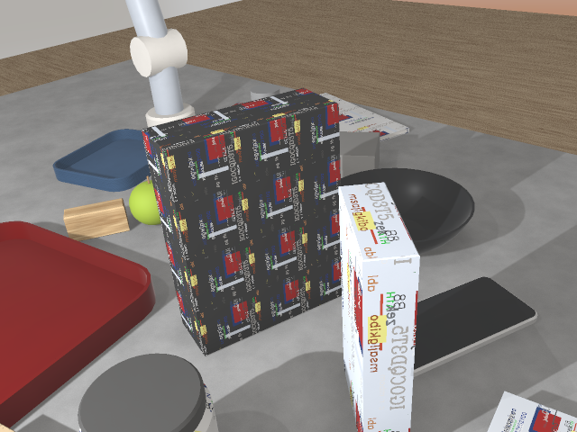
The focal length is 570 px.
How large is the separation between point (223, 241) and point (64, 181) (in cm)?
49.8

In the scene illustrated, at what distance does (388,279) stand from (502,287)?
0.29m

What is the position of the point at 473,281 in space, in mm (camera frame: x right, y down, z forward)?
(192, 68, 593)

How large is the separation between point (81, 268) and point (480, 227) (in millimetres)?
481

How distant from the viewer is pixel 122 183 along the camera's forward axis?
2.767ft

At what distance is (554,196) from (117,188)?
609 millimetres

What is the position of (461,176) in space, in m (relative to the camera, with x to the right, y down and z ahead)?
(0.246, -0.056, 0.813)

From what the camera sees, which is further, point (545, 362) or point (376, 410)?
point (545, 362)

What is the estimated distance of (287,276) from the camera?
54.8cm

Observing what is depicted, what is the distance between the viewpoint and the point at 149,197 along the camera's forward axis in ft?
2.37

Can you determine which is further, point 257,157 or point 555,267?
point 555,267

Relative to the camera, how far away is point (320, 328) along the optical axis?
0.56m

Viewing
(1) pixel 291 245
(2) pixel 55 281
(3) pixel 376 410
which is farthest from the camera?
(2) pixel 55 281

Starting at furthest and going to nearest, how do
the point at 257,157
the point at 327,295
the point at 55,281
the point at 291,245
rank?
the point at 55,281 > the point at 327,295 > the point at 291,245 > the point at 257,157

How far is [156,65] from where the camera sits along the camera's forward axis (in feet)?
3.15

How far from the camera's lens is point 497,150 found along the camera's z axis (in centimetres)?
87.8

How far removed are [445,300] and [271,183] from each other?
0.719 ft

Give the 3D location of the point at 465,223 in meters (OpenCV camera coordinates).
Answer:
(0.191, 0.008, 0.615)

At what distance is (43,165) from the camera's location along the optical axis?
95.3 cm

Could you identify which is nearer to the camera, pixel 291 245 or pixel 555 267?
pixel 291 245

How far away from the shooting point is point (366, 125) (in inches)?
38.56

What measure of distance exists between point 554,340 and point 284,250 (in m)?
0.26

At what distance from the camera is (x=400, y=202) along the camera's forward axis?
734 millimetres
